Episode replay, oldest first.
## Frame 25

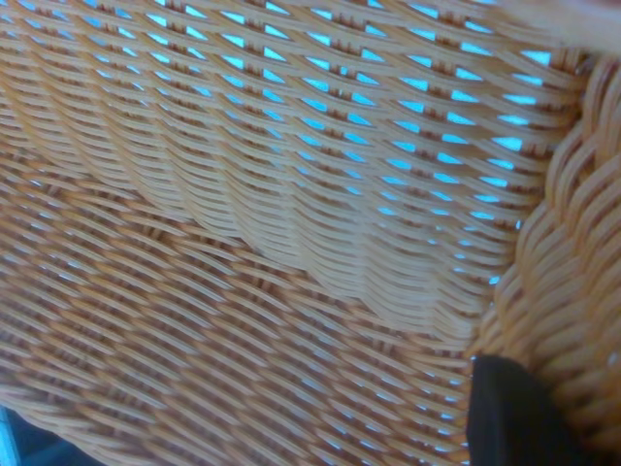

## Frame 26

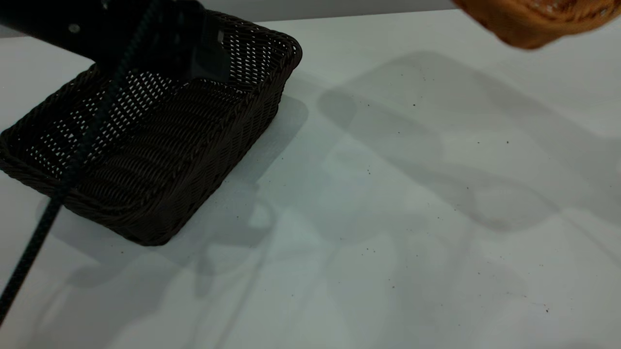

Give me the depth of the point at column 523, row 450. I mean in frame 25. 8.4 centimeters
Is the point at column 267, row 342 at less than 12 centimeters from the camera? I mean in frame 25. no
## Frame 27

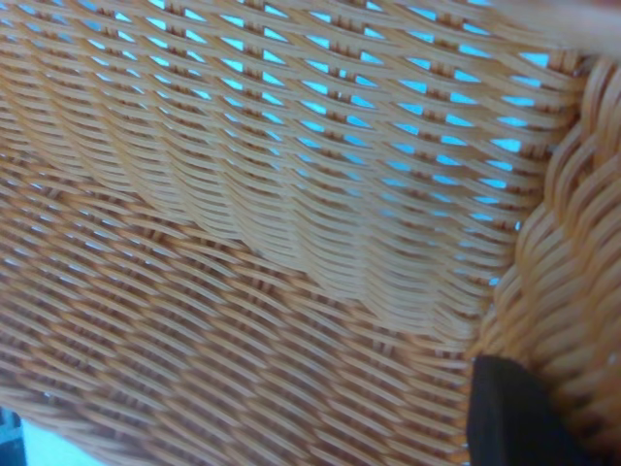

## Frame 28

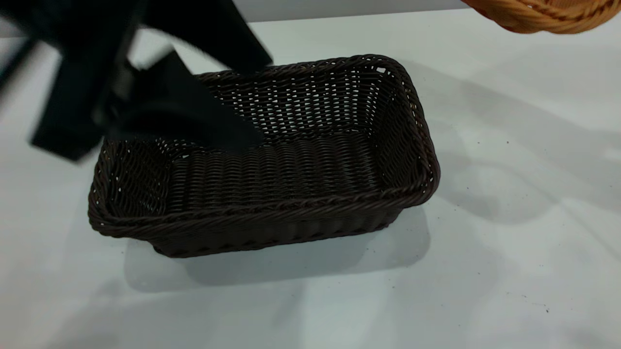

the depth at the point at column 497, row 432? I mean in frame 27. 9.1 centimeters
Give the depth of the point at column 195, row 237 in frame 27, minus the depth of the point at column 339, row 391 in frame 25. 3.6 centimeters
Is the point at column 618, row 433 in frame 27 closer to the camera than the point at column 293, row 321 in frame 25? yes
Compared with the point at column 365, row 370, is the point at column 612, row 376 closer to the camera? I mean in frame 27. yes
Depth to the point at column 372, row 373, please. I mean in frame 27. 18.8 centimeters
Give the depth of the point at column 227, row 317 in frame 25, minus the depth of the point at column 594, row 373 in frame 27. 10.2 centimeters
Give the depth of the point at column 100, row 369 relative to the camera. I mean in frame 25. 18.6 centimeters
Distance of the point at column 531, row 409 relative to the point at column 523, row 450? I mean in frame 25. 1.4 centimeters
